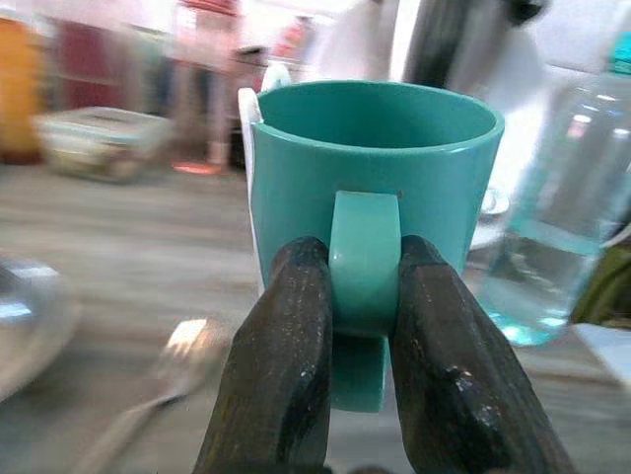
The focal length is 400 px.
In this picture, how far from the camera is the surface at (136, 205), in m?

Close to 0.429 m.

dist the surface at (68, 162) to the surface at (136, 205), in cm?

I'd say 10.4 cm.

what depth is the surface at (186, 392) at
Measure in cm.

Estimated at 21.5 cm.

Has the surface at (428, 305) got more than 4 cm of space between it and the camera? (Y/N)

Y

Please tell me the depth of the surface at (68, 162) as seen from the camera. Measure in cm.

45.2 cm from the camera.

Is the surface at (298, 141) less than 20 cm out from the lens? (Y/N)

Y

